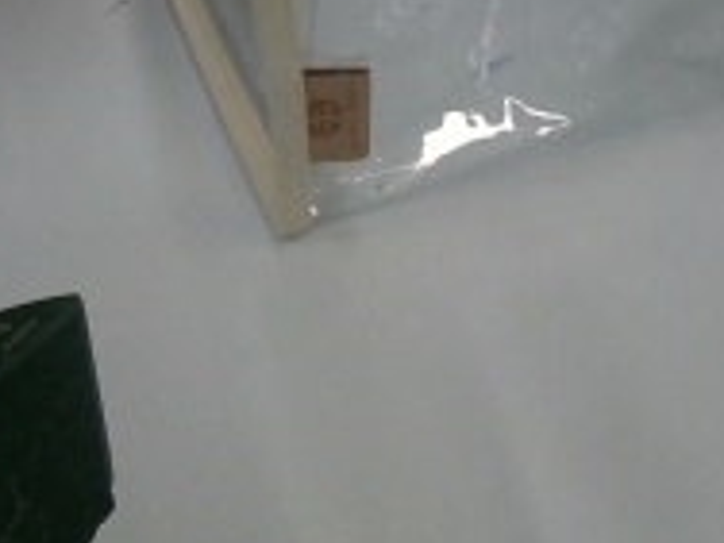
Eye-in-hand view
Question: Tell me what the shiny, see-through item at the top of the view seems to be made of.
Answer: Clear plastic

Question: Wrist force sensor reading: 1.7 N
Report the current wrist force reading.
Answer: 1.7 N

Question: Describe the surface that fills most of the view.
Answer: It is a plain, smooth, pale grey or white surface.

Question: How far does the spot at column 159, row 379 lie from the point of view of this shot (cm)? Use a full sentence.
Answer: The estimated depth of the spot at column 159, row 379 from the camera is 24.4 cm.

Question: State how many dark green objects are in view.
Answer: There is one dark green object, at the left edge.

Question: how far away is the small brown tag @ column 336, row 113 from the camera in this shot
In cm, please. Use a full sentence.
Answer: By my estimate, the small brown tag @ column 336, row 113 is 23.0 cm from the camera.

